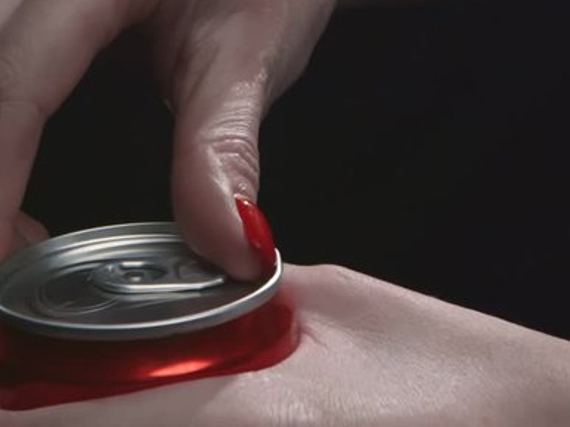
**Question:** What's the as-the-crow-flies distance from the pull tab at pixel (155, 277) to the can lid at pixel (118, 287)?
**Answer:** I get 0.010 meters.

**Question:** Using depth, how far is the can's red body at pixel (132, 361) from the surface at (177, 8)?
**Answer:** Approximately 0.138 meters.

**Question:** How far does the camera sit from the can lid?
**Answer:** It's roughly 0.374 meters from the lens.

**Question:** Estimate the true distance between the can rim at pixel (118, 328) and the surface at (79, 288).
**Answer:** Best guess: 0.036 meters.

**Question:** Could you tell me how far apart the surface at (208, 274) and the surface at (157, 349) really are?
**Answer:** Somewhere around 0.035 meters.

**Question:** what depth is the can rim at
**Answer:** 0.344 meters, roughly.

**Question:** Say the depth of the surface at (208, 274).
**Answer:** The surface at (208, 274) sits about 0.379 meters away.

